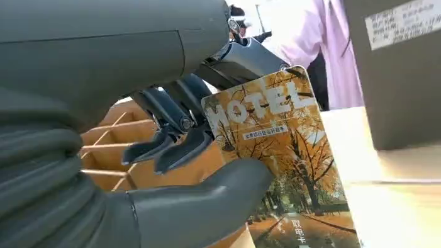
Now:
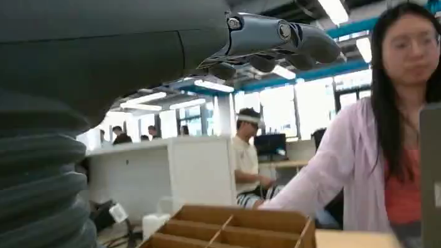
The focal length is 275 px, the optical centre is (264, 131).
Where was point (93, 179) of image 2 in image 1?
hidden
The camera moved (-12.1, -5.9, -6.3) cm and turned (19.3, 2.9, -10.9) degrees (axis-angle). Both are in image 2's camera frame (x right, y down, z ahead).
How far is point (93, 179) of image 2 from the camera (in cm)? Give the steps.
Match in image 1: hidden, so can't triangulate
Depth by eye ≈ 100.7 cm
